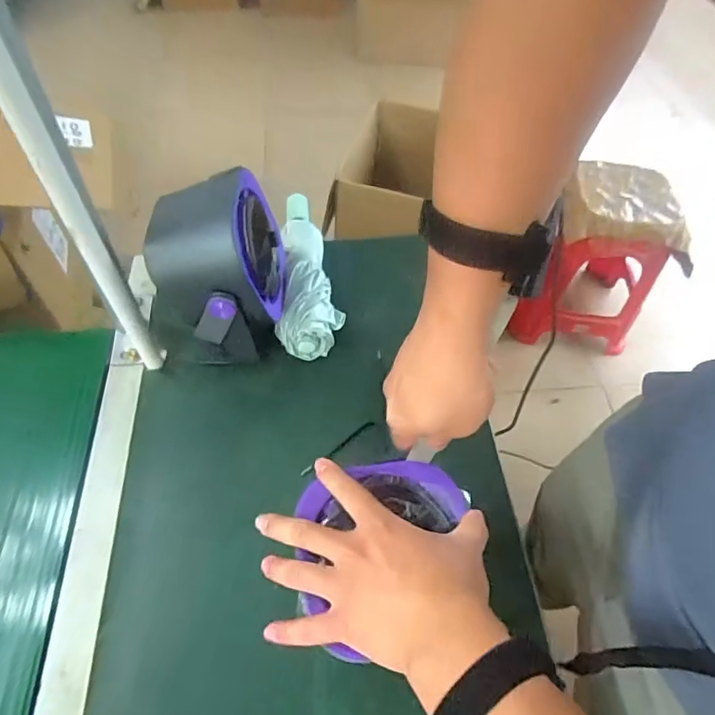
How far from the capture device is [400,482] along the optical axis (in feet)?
1.40

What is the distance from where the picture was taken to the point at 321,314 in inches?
23.53

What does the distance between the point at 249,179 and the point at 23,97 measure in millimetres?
231

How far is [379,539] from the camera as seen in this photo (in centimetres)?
34.7

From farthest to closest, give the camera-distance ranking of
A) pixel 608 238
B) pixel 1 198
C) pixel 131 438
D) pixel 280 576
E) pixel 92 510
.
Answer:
pixel 608 238
pixel 1 198
pixel 131 438
pixel 92 510
pixel 280 576

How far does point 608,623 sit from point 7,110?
0.68 metres

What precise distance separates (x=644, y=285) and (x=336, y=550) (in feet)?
4.86

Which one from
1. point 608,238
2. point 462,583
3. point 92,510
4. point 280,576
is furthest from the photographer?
point 608,238

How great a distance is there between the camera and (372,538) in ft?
1.15

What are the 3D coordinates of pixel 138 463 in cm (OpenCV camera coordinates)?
(-24.2, 11.7, 56.2)

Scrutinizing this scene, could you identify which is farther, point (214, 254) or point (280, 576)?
point (214, 254)

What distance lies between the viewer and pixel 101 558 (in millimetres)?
502

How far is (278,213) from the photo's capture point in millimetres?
2851

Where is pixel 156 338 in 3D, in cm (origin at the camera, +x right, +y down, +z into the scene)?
(-24.8, -2.4, 62.5)

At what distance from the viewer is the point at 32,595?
592mm

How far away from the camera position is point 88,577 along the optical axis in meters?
0.49

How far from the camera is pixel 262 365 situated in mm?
608

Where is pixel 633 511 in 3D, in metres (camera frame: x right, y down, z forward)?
(0.243, 0.135, 0.446)

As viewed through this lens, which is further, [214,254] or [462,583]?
[214,254]

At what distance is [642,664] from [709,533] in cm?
17.8

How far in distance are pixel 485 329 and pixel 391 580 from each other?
0.17 metres
